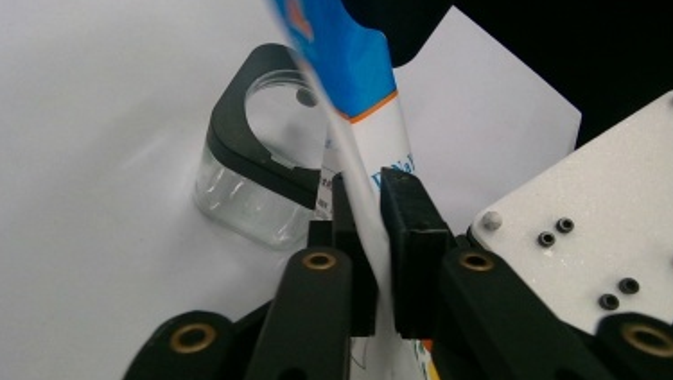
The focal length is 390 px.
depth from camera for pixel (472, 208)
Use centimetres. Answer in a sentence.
From where the picture was taken, pixel (472, 208) is about 32.2 centimetres away.
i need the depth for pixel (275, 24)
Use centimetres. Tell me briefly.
Pixel (275, 24) lies at roughly 32.4 centimetres from the camera.
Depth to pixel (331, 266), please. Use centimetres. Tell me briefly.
Pixel (331, 266) is at a depth of 7.3 centimetres.
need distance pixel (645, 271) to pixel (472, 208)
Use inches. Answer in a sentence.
Measured in 3D, the distance from pixel (645, 271) to pixel (472, 208) is 8.6 inches.
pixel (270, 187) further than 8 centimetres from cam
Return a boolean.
True
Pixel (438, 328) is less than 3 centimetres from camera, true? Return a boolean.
False
